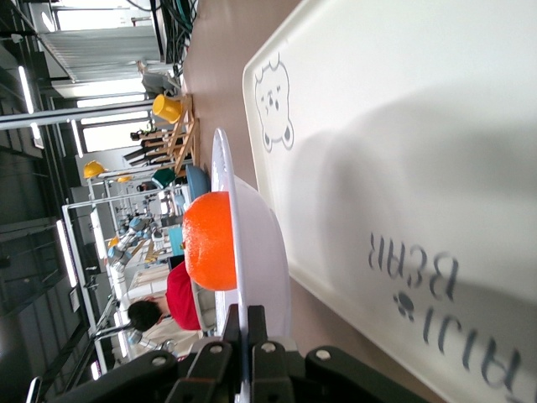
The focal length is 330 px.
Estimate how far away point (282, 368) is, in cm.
10.4
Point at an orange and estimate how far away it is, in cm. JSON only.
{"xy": [210, 256], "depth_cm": 19.6}
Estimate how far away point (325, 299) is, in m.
0.325
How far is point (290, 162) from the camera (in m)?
0.361
